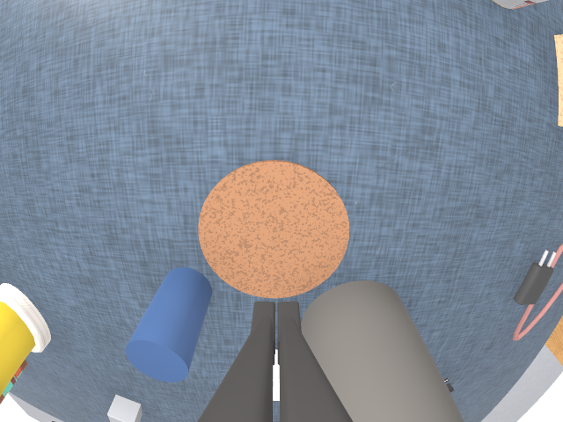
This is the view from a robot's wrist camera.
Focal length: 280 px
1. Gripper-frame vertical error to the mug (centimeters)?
3.4 cm down.
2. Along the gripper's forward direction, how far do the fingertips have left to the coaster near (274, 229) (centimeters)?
6.5 cm.
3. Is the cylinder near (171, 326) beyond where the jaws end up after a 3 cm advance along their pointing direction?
No.
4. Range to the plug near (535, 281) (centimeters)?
17.7 cm.
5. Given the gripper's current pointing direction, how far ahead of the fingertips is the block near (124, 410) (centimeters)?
5.0 cm.
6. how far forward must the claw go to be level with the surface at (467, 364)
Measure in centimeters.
7.0 cm.
